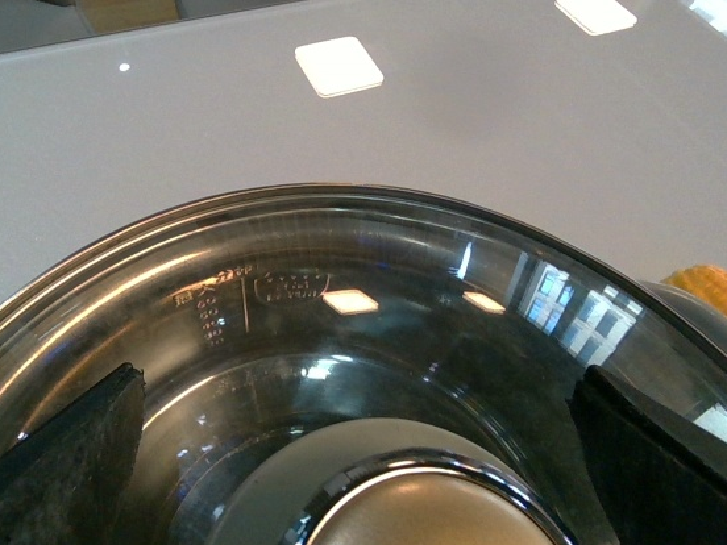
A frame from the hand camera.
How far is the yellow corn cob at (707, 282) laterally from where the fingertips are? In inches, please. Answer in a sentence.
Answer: In the left-right direction, the yellow corn cob at (707, 282) is displaced from the claw by 8.5 in right.
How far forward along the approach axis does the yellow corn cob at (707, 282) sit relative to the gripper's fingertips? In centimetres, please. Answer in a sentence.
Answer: In the pointing direction, the distance still to close between the jaws and the yellow corn cob at (707, 282) is 17.2 cm.
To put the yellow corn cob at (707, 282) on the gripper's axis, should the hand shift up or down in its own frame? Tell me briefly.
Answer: Shift down.
